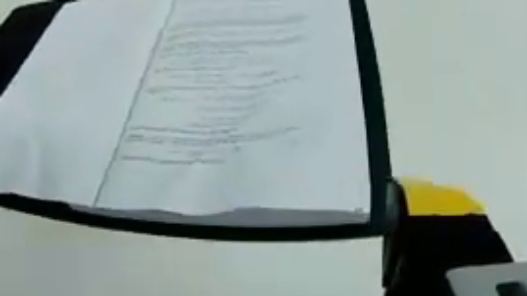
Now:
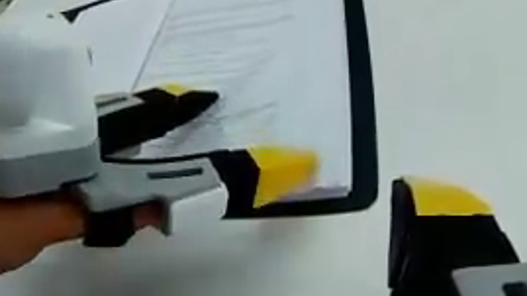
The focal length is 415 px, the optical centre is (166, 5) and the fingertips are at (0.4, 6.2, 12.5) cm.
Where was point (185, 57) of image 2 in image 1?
[190, 70]
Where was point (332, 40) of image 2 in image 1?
[344, 67]
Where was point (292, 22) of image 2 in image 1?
[303, 44]
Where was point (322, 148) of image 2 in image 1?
[340, 174]
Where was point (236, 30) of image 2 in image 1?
[244, 46]
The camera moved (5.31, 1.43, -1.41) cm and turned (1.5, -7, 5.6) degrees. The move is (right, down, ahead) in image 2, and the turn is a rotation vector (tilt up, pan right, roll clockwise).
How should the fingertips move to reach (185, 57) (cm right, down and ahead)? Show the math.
In image 1: (190, 70)
Lens distortion: small
With the camera's turn undone = (190, 70) rotated by (-1.5, 7, -5.6) degrees = (249, 77)
Parallax in x = 249 - 185 = 64 px
Pixels from centre = 249 - 166 = 83 px
Depth = (focal length * move right - pixels from centre * move ahead) / parallax = (415 * 5.31 - 83 * (-1.41)) / 64 = (2203.65 - (-117.03)) / 64 = 2320.68 / 64 = 36.3 cm
Right of the camera = (x - centre x) * depth / focal length = (185 - 166) * 36.3 / 415 = 1.7 cm
Down from the camera = (y - centre y) * depth / focal length = (57 - 5) * 36.3 / 415 = 4.5 cm
From the fingertips = (right, down, depth) - fingertips = (1.7, 4.5, 36.3) - (0.4, 6.2, 12.5) = (1.3, -1.7, 23.8) cm
Between the fingers? no
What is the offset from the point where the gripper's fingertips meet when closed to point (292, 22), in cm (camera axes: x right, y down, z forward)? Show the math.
In image 1: (303, 44)
Lens distortion: small
With the camera's turn undone = (303, 44) rotated by (-1.5, 7, -5.6) degrees = (366, 40)
Parallax in x = 366 - 292 = 74 px
Pixels from centre = 366 - 166 = 200 px
Depth = (focal length * move right - pixels from centre * move ahead) / parallax = (415 * 5.31 - 200 * (-1.41)) / 74 = (2203.65 - (-282)) / 74 = 2485.65 / 74 = 33.6 cm
Right of the camera ~ 10.5 cm
Down from the camera ~ 1.4 cm
From the fingertips = (right, down, depth) - fingertips = (10.5, 1.4, 33.6) - (0.4, 6.2, 12.5) = (10.1, -4.8, 21.1) cm
Between the fingers? no
